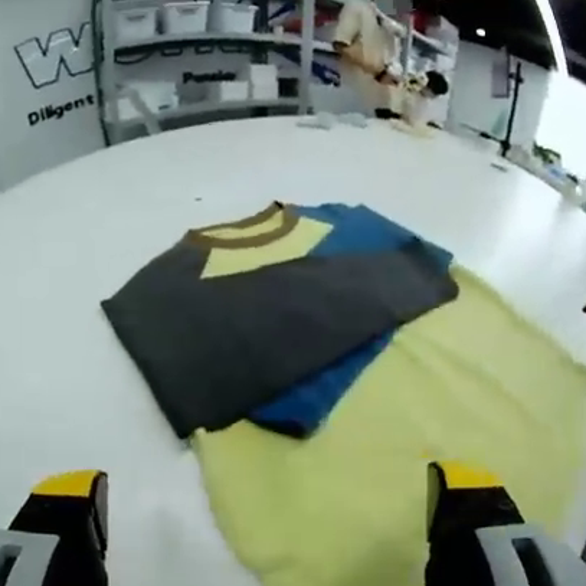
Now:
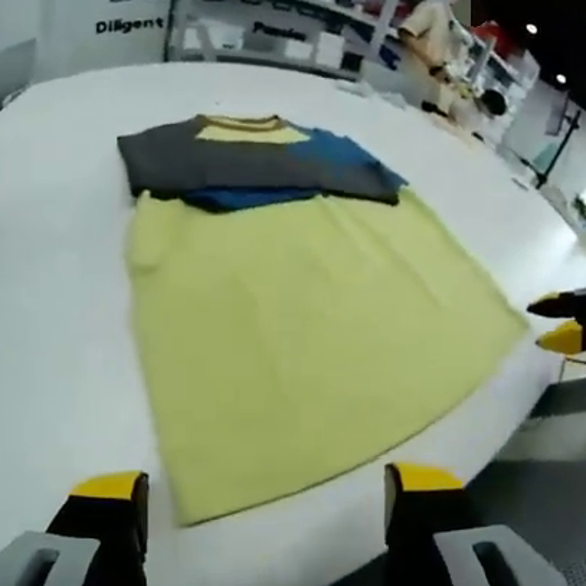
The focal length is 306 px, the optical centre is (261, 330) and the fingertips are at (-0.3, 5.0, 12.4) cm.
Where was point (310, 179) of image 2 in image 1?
[379, 311]
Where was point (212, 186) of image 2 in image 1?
[281, 387]
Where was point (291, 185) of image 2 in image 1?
[369, 334]
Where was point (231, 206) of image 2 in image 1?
[317, 416]
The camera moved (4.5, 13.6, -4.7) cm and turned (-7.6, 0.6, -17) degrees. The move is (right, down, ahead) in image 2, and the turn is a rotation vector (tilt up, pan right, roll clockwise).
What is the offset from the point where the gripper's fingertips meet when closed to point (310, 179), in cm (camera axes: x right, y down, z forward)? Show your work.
Match in image 1: (379, 311)
Lens distortion: too large to triangulate
Depth by eye ≈ 28.3 cm
Right of the camera ≈ 5.0 cm
Down from the camera ≈ -15.5 cm
From the fingertips = (right, down, depth) - fingertips = (5.0, -15.5, 28.3) - (-0.3, 5.0, 12.4) = (5.3, -20.5, 15.9) cm
Is that point where the fingertips would close? no
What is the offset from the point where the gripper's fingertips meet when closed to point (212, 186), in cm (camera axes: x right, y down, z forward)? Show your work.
Match in image 1: (281, 387)
Lens distortion: too large to triangulate
Depth by eye ≈ 24.1 cm
Right of the camera ≈ -4.2 cm
Down from the camera ≈ -12.4 cm
From the fingertips = (right, down, depth) - fingertips = (-4.2, -12.4, 24.1) - (-0.3, 5.0, 12.4) = (-3.9, -17.4, 11.7) cm
Is that point where the fingertips would close? no
